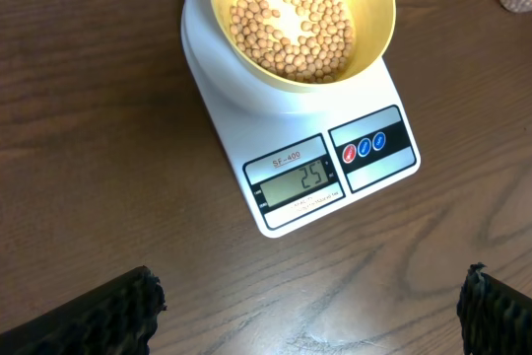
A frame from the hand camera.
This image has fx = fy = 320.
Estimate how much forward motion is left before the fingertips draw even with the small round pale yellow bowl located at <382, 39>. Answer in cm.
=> about 15.9 cm
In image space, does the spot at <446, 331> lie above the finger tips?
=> no
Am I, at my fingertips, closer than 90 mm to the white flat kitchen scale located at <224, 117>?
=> no
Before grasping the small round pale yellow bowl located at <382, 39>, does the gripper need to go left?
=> no
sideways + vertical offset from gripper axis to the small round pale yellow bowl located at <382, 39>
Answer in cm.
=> 4.6 cm right / 6.1 cm up
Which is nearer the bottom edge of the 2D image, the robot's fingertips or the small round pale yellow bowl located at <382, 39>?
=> the robot's fingertips
